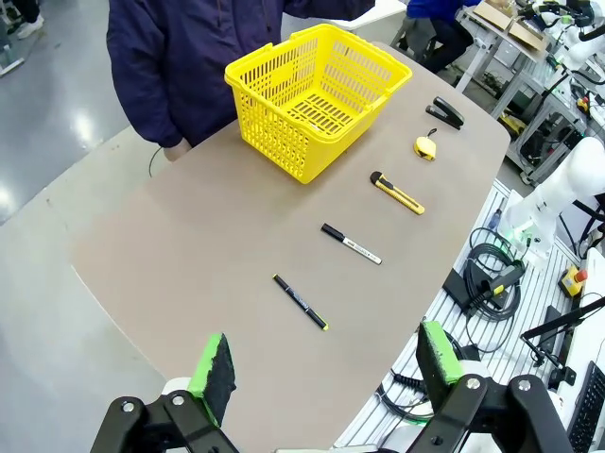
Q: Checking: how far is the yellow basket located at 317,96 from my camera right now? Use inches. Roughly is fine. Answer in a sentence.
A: The yellow basket located at 317,96 has a depth from the camera of 34 inches.
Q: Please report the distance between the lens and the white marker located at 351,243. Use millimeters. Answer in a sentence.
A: In camera coordinates, the white marker located at 351,243 has a depth of 669 millimeters.
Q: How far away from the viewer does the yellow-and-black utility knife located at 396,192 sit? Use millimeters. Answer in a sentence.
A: Along the camera's viewing axis, the yellow-and-black utility knife located at 396,192 is 745 millimeters out.
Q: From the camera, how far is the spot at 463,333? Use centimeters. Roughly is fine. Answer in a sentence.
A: The estimated depth of the spot at 463,333 from the camera is 78 centimeters.
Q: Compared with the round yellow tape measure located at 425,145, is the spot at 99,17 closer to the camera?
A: no
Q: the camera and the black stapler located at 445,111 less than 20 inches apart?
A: no
